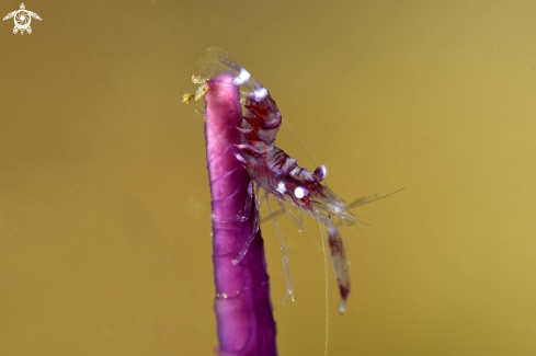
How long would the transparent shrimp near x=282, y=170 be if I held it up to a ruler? 1.0 inches.
